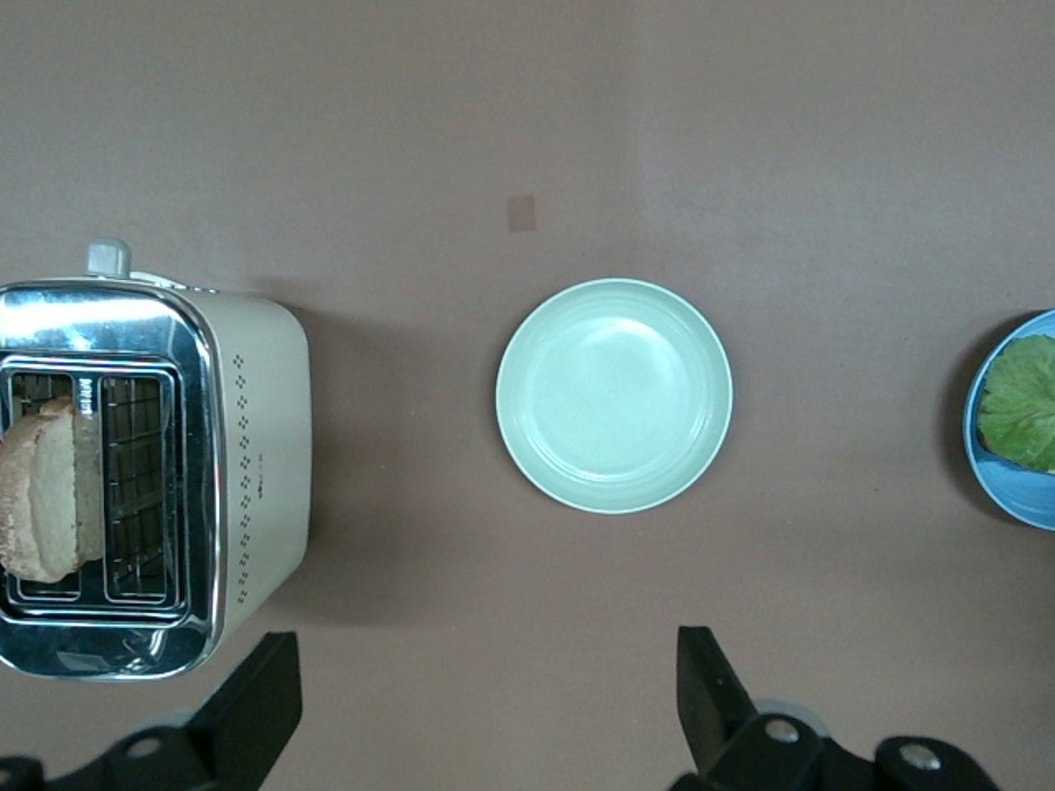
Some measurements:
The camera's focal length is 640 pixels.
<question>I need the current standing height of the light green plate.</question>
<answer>Roughly 1.9 cm</answer>
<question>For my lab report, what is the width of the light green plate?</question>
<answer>Roughly 19.9 cm</answer>
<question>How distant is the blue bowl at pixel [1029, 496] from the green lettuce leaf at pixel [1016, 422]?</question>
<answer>Roughly 7.8 cm</answer>
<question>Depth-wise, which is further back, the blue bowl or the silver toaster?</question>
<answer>The blue bowl</answer>
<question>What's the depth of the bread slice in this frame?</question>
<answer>Roughly 35.2 cm</answer>
